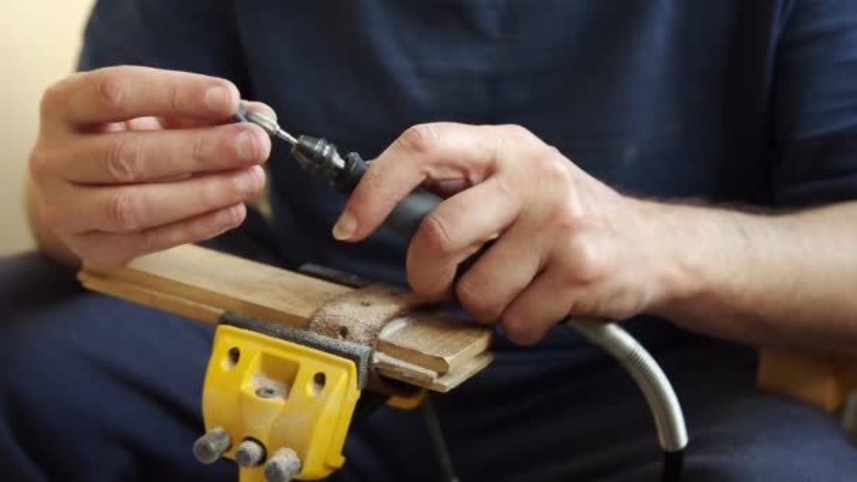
The actual distance between the brown leather strip at (364, 313) and the wooden plank at (288, 305) is close to 37 mm.
Of the brown leather strip and point (451, 10), the more remote from the camera is point (451, 10).
In this image, the depth of the wooden plank at (288, 305) is roughly 607 mm.
In this photo, of point (605, 406) and point (302, 378), the more distant one is point (605, 406).
Judging by eye, point (812, 354) is 674 mm from the camera.
The real-world distance between point (812, 354) and point (451, 10) is approximately 243 mm.
Point (605, 406) lies at a distance from point (302, 378) of about 218 mm.
